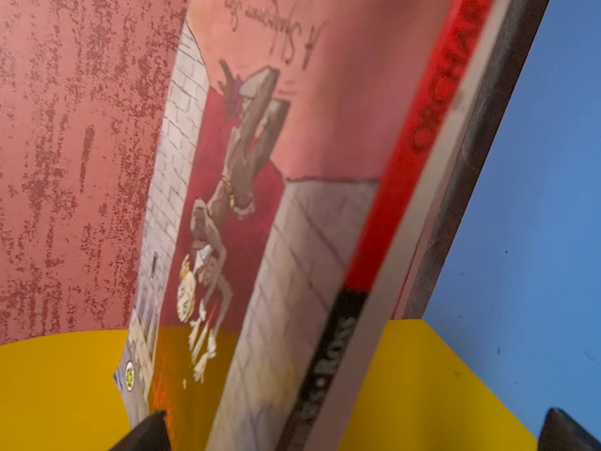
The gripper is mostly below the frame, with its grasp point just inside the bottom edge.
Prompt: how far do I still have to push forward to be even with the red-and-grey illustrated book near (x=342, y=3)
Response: 18mm

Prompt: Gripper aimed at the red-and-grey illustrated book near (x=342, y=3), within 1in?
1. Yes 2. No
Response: 2

